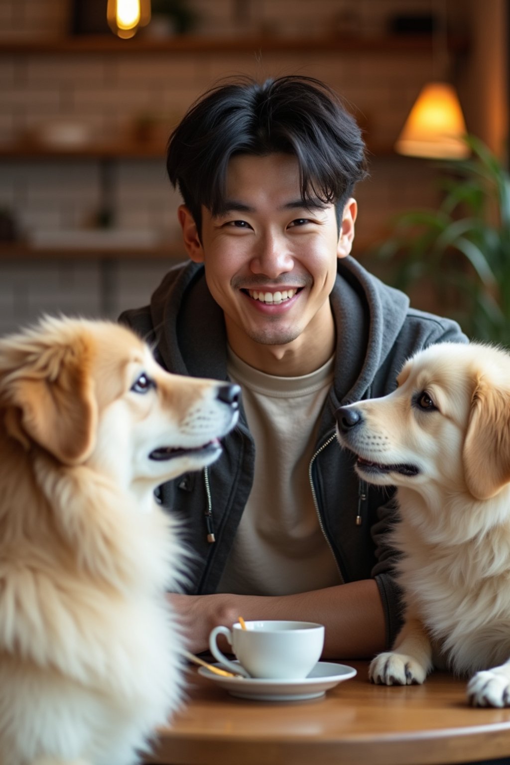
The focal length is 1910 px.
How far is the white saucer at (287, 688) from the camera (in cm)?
169.2
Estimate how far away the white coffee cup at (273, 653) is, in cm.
169.1
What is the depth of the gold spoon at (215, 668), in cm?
174.9
